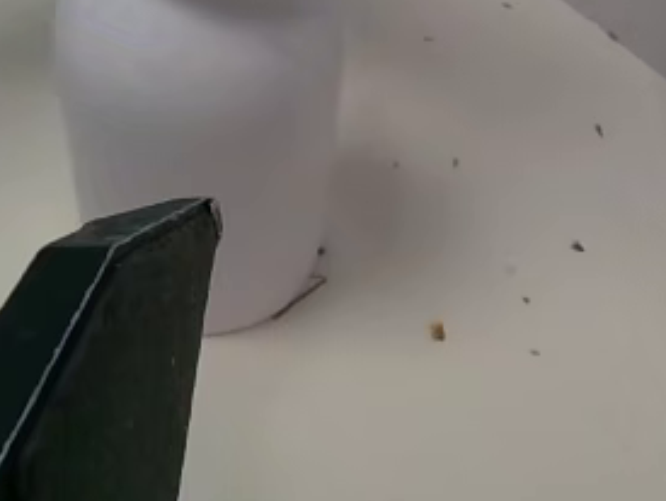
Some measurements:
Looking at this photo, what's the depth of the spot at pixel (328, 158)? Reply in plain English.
The spot at pixel (328, 158) sits about 27 centimetres away.
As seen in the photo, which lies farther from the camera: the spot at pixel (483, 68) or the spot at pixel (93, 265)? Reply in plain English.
The more distant is the spot at pixel (483, 68).
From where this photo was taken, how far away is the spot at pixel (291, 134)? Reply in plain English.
Approximately 24 centimetres.
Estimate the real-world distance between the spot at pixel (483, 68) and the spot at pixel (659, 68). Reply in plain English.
Estimated: 9 centimetres.
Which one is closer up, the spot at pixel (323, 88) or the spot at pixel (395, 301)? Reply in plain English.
The spot at pixel (323, 88), I think.
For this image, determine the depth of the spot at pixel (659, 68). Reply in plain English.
Maybe 42 centimetres.
